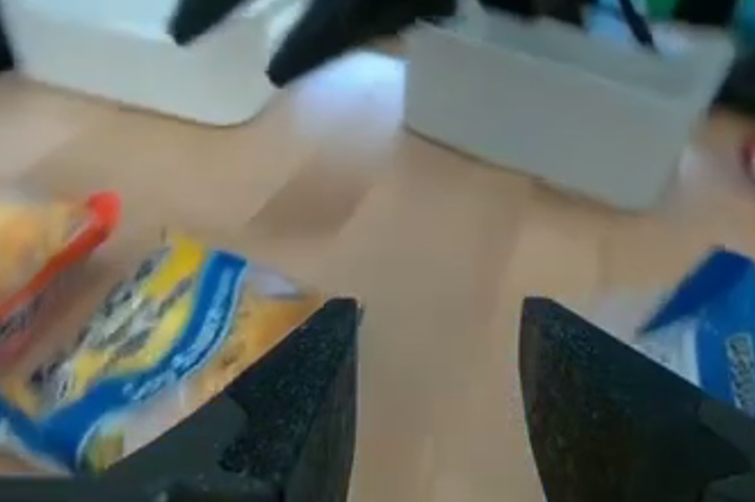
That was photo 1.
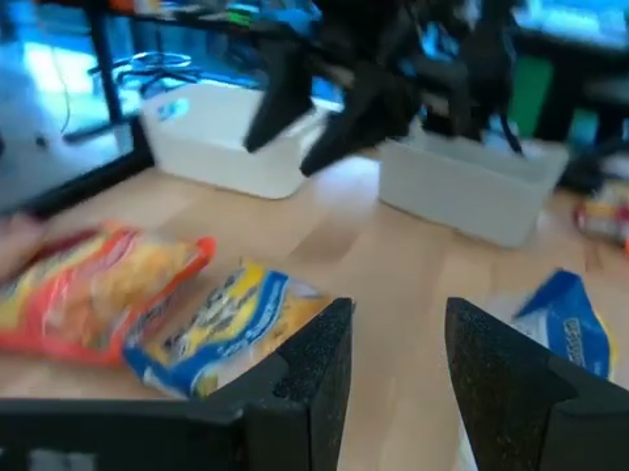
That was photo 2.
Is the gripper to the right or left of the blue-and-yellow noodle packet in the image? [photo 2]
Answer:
right
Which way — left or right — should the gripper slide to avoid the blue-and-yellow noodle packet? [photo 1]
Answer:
right
